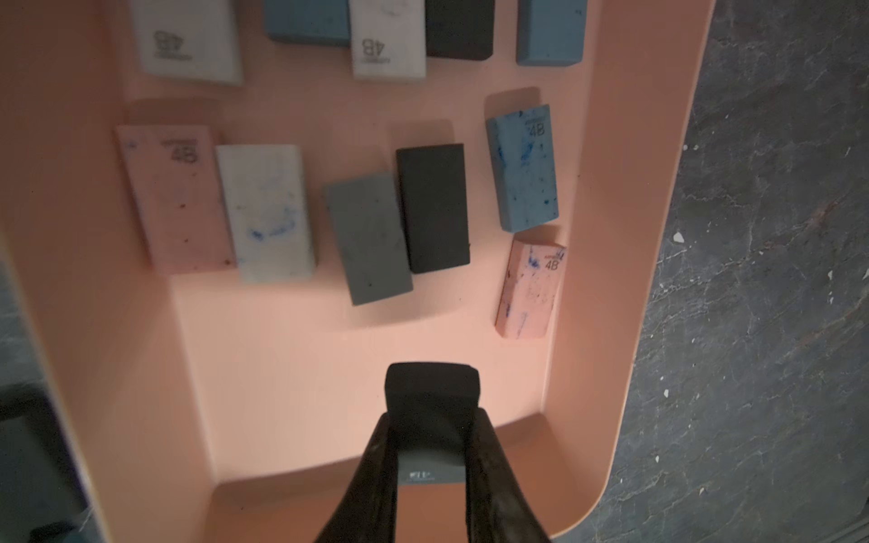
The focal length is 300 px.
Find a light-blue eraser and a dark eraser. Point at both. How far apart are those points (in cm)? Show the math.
Light-blue eraser: pixel (520, 132), depth ≈ 11.5 cm
Dark eraser: pixel (430, 166), depth ≈ 10.7 cm
Offset across the image ≈ 3.7 cm
Depth offset = 11.5 − 10.7 = 0.8 cm
Total distance = √(offset across the image² + depth offset²) = √(3.7² + 0.8²) = 3.8 cm
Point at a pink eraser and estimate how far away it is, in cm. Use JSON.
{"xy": [170, 163], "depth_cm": 9.0}
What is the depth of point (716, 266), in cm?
18.0
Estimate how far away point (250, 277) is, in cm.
10.7
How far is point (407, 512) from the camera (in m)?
0.132
